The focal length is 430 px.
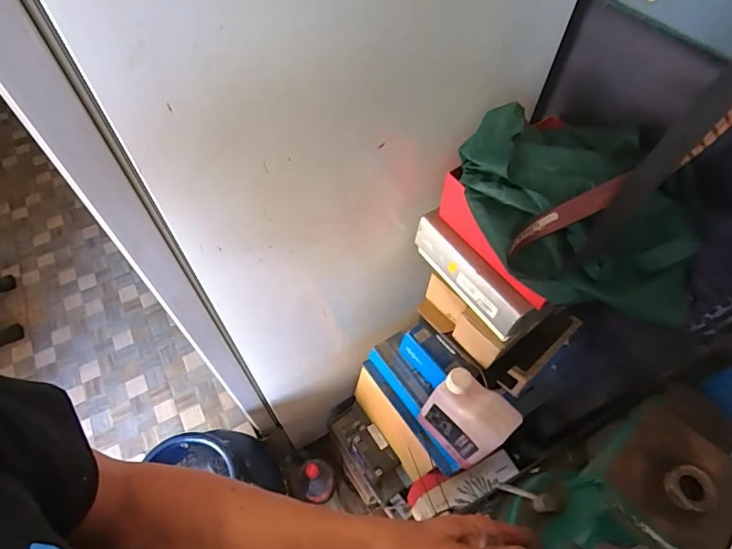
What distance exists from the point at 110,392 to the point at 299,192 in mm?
1308

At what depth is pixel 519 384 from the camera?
0.730 metres

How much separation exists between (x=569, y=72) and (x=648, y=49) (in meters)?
0.089

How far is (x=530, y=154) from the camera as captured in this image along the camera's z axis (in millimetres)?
498

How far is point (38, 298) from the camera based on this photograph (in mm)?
1644

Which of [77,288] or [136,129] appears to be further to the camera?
[77,288]

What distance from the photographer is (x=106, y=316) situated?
1614 mm

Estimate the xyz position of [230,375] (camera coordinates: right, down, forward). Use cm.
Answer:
(-23.8, 17.7, 73.8)

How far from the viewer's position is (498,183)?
516mm

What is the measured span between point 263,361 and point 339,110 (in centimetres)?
47.7

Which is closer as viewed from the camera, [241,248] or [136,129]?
[136,129]

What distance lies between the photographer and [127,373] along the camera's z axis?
4.898 ft

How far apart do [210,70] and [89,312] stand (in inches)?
64.96

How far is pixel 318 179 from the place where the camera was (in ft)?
1.648

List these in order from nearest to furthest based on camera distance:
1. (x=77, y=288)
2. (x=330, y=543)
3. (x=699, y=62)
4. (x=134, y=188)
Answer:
(x=330, y=543), (x=134, y=188), (x=699, y=62), (x=77, y=288)

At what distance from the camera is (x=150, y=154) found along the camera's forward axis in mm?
385

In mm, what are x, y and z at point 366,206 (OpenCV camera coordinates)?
(0, -96, 620)

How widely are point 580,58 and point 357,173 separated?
1.028ft

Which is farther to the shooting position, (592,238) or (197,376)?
(197,376)

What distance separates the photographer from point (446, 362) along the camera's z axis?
808 mm

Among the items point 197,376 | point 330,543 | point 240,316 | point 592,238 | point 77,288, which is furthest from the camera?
point 77,288

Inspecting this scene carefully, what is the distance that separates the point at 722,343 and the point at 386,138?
470mm

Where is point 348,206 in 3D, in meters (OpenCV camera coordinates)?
(-0.024, -0.088, 0.566)
